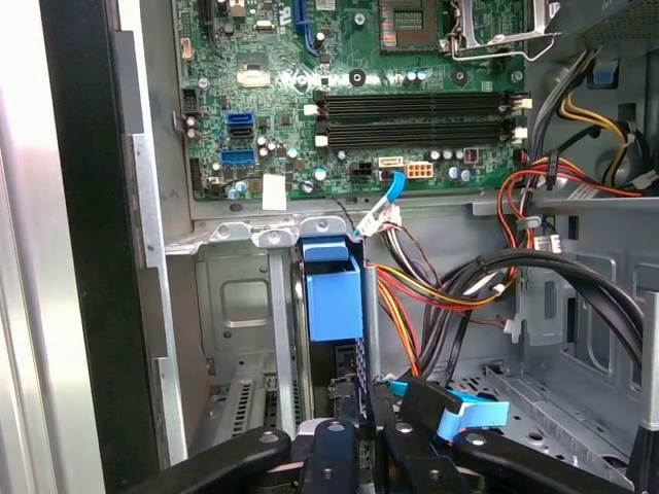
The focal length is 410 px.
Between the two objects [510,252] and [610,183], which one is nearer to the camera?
[510,252]

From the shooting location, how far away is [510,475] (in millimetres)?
97

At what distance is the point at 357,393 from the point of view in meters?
0.165

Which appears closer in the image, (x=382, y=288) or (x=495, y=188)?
(x=382, y=288)

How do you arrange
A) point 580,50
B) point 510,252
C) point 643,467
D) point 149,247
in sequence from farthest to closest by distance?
point 580,50, point 510,252, point 643,467, point 149,247

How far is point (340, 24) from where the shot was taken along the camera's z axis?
0.927ft

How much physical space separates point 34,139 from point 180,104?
4.27 inches

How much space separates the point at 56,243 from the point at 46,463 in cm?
17.1

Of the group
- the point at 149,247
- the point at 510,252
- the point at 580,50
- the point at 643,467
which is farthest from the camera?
the point at 580,50

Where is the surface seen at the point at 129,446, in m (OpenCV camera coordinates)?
(-0.068, 0.066, 0.137)

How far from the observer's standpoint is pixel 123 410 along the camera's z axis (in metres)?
0.136

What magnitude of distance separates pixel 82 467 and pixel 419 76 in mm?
389

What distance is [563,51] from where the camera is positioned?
0.952 feet

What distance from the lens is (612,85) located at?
0.317 m

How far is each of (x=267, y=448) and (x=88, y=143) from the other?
10.5cm

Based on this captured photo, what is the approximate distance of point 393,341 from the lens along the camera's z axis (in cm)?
31.8

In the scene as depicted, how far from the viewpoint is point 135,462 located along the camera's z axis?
0.138 metres

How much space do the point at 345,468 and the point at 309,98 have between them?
0.817 ft

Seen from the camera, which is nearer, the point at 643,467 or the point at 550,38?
the point at 643,467

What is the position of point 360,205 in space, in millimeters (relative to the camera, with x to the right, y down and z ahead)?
(23, -35, 303)

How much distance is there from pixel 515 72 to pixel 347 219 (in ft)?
0.540

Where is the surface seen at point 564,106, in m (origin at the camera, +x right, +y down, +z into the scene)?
(0.164, -0.101, 0.281)

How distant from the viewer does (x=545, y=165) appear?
276 millimetres
